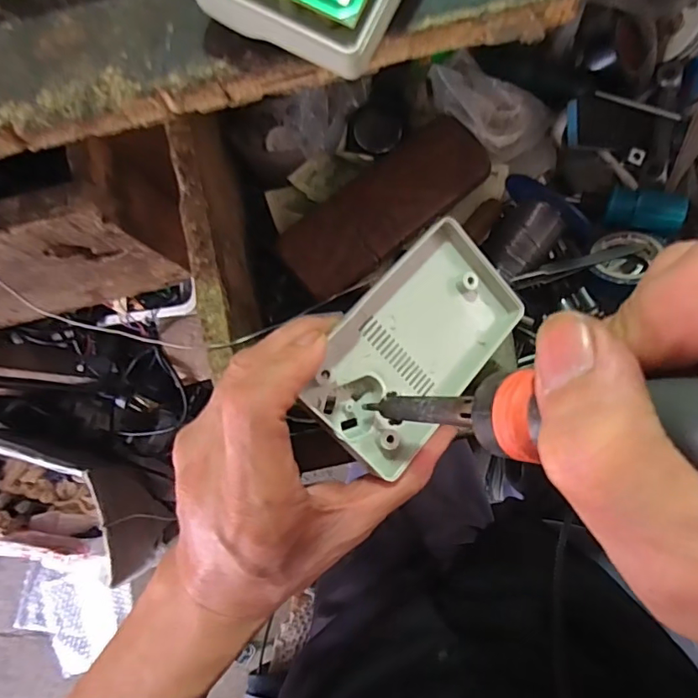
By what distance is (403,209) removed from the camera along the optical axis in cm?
32.8

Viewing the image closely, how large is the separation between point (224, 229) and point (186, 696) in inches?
9.37

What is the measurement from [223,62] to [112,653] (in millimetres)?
269

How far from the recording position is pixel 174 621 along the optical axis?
246 mm

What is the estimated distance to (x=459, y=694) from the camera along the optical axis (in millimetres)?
282

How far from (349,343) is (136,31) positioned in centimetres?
14.1

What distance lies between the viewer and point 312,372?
0.671 feet

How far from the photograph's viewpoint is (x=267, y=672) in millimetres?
530

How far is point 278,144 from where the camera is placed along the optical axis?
0.338 m

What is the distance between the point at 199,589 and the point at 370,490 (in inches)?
3.58

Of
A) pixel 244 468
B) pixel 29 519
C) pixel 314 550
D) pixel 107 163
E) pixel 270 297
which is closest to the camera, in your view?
pixel 244 468

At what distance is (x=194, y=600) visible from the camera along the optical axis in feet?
0.793

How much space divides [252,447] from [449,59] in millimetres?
287

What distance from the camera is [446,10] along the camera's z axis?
19.1 centimetres

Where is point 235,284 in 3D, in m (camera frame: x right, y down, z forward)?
(-0.063, -0.036, 0.307)

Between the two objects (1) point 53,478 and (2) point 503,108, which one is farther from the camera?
(1) point 53,478

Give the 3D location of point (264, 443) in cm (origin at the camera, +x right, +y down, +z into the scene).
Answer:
(-2.8, 3.3, 18.1)

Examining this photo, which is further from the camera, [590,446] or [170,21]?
[170,21]

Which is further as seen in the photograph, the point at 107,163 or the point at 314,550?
the point at 107,163

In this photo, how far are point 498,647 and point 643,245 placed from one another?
0.903ft

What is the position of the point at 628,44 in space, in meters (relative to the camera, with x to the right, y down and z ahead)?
(0.206, -0.222, 0.364)

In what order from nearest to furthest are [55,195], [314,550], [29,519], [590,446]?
1. [590,446]
2. [314,550]
3. [55,195]
4. [29,519]

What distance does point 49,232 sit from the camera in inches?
11.44
